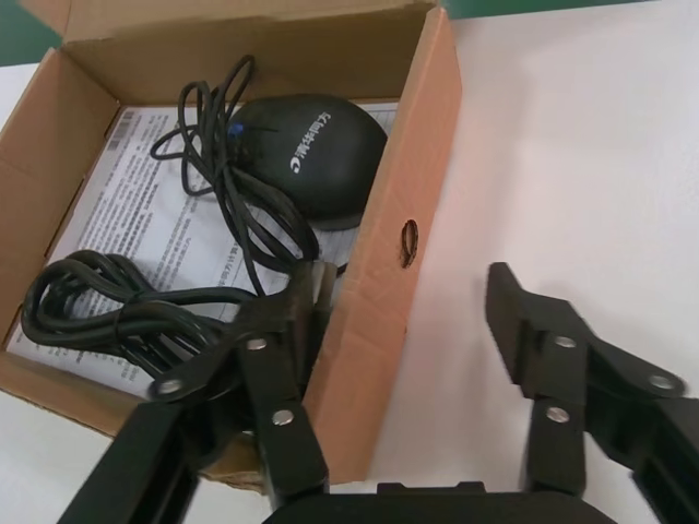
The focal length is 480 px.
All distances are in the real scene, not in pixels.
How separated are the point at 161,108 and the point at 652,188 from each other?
279 mm

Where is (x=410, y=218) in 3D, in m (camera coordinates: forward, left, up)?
(0.184, -0.024, 0.017)

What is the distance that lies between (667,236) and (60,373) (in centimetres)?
28.4

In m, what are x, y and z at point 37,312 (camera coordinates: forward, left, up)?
(0.249, 0.158, -0.026)

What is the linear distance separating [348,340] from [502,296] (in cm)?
4.9

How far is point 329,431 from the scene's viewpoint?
0.479ft

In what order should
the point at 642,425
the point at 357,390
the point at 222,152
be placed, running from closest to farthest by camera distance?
1. the point at 642,425
2. the point at 357,390
3. the point at 222,152

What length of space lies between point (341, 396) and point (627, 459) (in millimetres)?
81

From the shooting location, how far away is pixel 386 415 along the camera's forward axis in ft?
0.649

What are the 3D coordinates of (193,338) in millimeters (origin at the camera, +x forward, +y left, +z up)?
(203, 65, -32)

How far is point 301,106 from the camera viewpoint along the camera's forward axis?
0.212 meters

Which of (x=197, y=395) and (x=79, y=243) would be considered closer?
(x=197, y=395)

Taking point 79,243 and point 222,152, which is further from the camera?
point 79,243

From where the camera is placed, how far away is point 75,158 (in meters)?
0.302

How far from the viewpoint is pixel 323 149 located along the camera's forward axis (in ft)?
0.668

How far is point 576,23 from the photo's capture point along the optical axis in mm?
217

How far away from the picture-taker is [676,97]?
0.615ft

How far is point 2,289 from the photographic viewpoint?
0.906ft

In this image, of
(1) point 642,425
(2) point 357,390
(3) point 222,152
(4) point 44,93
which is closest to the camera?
(1) point 642,425

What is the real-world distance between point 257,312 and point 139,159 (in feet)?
0.685

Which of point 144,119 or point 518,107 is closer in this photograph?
point 518,107

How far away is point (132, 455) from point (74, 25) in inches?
10.93

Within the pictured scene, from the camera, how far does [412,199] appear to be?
0.184 metres
